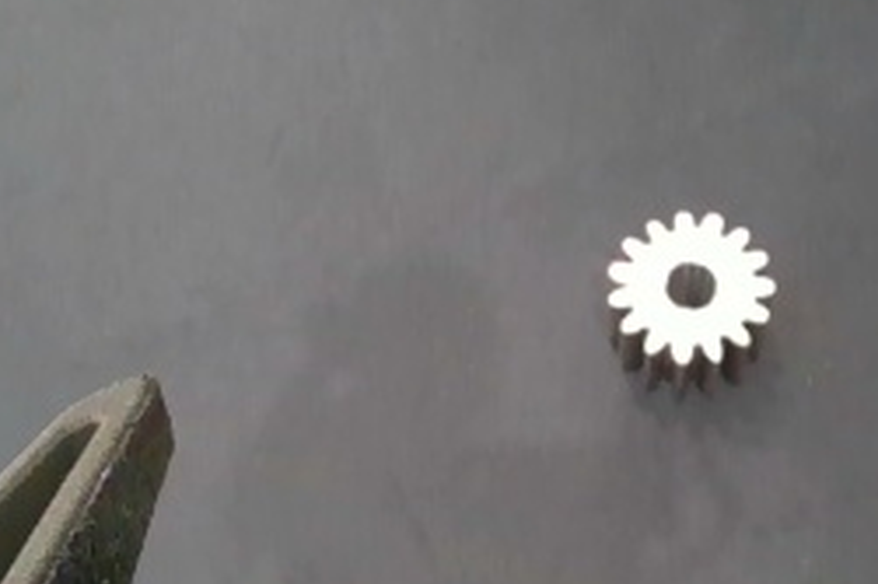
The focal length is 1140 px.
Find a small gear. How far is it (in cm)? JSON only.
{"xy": [694, 288], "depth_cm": 36.7}
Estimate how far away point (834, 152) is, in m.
0.390
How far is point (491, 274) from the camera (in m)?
0.385
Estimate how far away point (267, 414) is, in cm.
37.6
